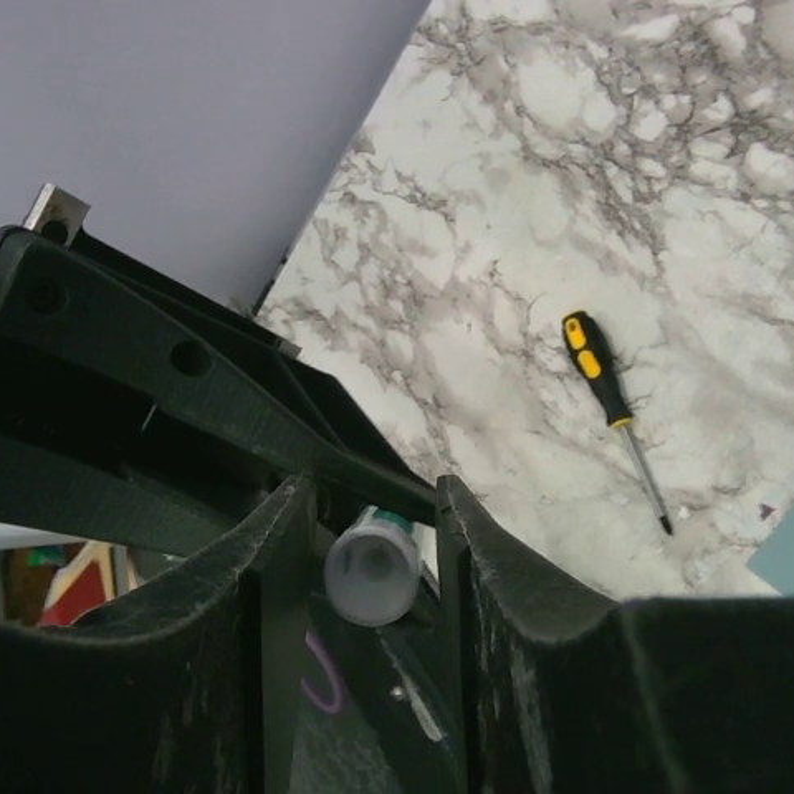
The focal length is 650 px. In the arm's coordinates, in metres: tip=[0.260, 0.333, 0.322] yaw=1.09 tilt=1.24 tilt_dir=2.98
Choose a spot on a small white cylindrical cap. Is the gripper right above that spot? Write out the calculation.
Small white cylindrical cap: at (374, 561)
Where the gripper would land: (395, 489)
Error right in the picture: about 0.010 m, after correcting for the viewing angle (in raw pixels, the point is left of the landing spot)
Error up in the picture: about -0.017 m
Picture right, in the arm's axes = (cos(yaw), sin(yaw)) = (cos(1.09), sin(1.09)) = (0.462, 0.887)
Picture up, in the arm's axes = (-sin(yaw), cos(yaw)) = (-0.887, 0.462)
Move = error right * picture right + error up * picture up = 0.010 * (0.462, 0.887) + (-0.017) * (-0.887, 0.462) = (0.020, 0.001) m
New position = tip + move = (0.260, 0.333) + (0.020, 0.001) = (0.280, 0.334) m
Length of the move = sqrt(0.020^2 + 0.001^2) = 0.02002 m
Lined up (within 0.02 m)? 0.02002 >= 0.02, so no
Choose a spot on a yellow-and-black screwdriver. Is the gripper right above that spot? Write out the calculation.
Yellow-and-black screwdriver: at (588, 346)
Where the gripper would land: (395, 489)
Error right in the picture: about -0.077 m, after correcting for the viewing angle (in raw pixels, the point is right of the landing spot)
Error up in the picture: about 0.120 m
Picture right, in the arm's axes = (cos(yaw), sin(yaw)) = (cos(1.09), sin(1.09)) = (0.462, 0.887)
Picture up, in the arm's axes = (-sin(yaw), cos(yaw)) = (-0.887, 0.462)
Move = error right * picture right + error up * picture up = -0.077 * (0.462, 0.887) + 0.120 * (-0.887, 0.462) = (-0.142, -0.013) m
New position = tip + move = (0.260, 0.333) + (-0.142, -0.013) = (0.118, 0.320) m
Length of the move = sqrt((-0.142)^2 + (-0.013)^2) = 0.143 m
Lined up (within 0.02 m)? 0.143 >= 0.02, so no
